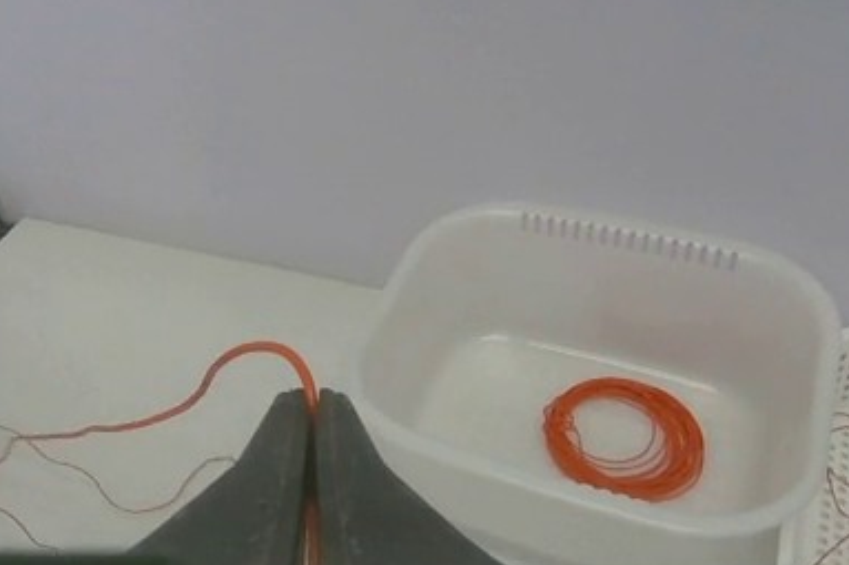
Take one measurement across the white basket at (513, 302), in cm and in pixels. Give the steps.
Actual size ≈ 34.1 cm
Opposite edges: (357, 353), (826, 438)
Size in pixels = √((826 − 357)² + (438 − 353)²) = 477 px
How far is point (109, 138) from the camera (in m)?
0.98
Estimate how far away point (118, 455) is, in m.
0.86
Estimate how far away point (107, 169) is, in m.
1.02
